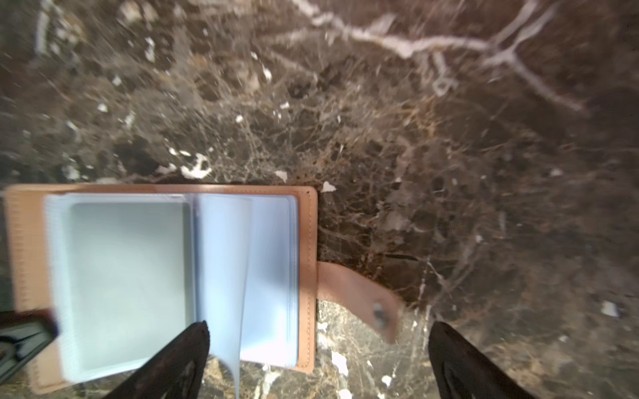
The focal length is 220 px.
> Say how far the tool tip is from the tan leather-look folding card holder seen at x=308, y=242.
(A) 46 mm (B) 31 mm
A
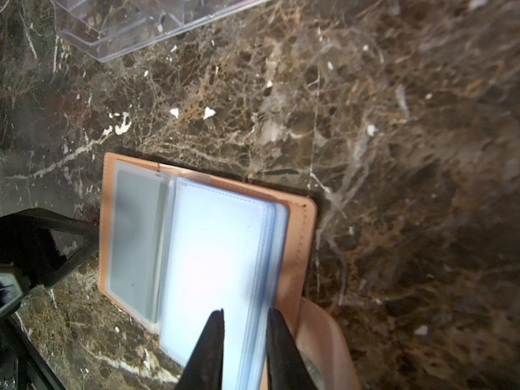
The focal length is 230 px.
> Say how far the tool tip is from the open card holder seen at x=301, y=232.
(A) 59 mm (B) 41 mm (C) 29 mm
B
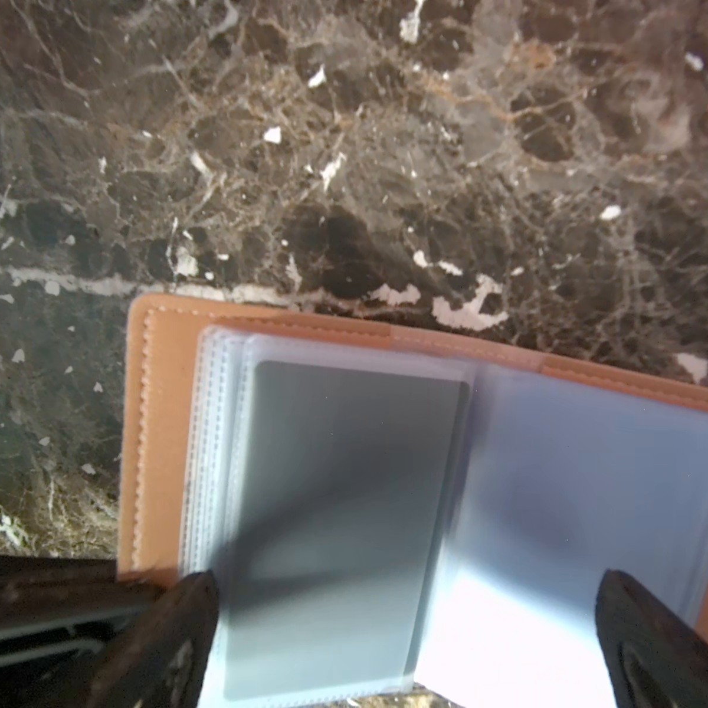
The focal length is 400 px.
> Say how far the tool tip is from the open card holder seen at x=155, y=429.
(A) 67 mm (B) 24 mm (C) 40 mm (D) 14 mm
A
